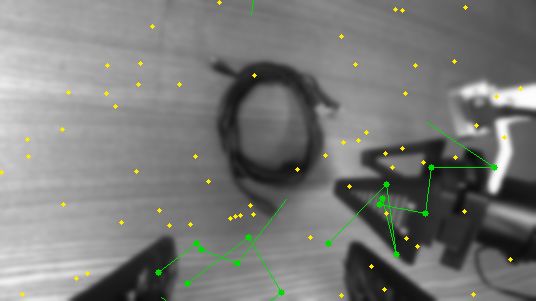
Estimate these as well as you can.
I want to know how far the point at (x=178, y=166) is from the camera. 27.5 centimetres.
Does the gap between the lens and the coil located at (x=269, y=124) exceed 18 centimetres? Yes.
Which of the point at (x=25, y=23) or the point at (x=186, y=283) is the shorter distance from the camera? The point at (x=25, y=23).
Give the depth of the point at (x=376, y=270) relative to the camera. 7.2 centimetres.
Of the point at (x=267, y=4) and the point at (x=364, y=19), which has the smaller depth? The point at (x=267, y=4).
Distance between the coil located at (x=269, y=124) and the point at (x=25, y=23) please 22.2 centimetres.
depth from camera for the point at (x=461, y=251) 20.4 centimetres.
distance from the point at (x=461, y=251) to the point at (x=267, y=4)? 28.5 centimetres.
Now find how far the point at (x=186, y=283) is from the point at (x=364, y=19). 36.7 centimetres.
